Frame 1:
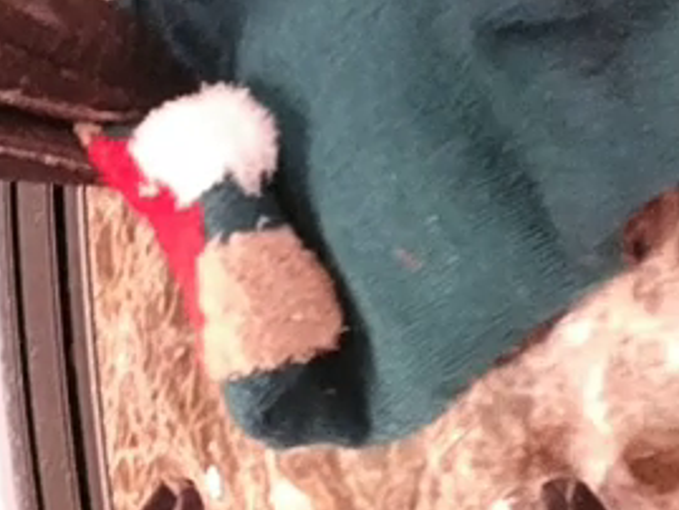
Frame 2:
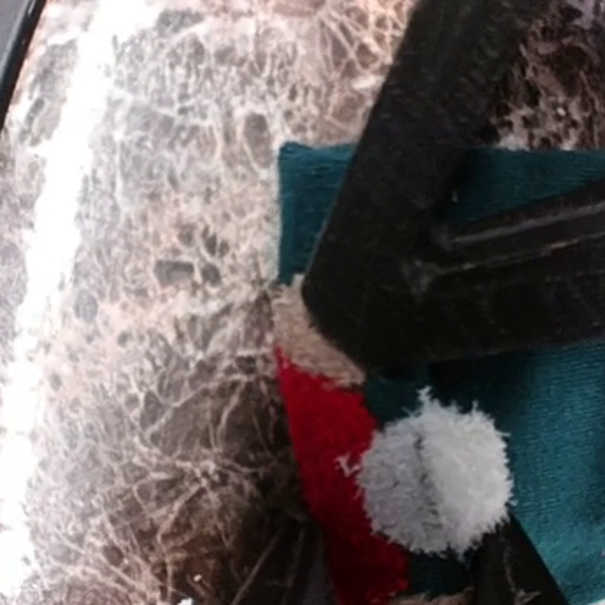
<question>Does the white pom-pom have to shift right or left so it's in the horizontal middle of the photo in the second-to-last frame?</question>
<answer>right</answer>
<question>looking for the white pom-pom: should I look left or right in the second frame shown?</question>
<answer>right</answer>
